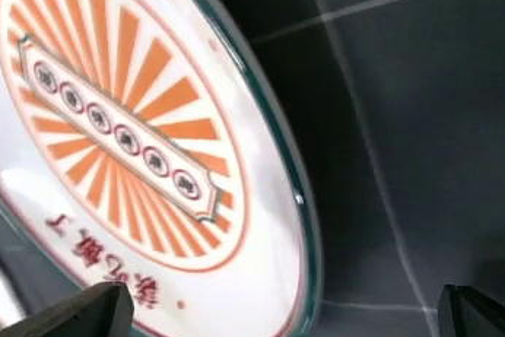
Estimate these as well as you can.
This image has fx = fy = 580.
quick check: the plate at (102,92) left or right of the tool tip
Left.

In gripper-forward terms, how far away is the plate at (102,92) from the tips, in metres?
Around 0.079 m.

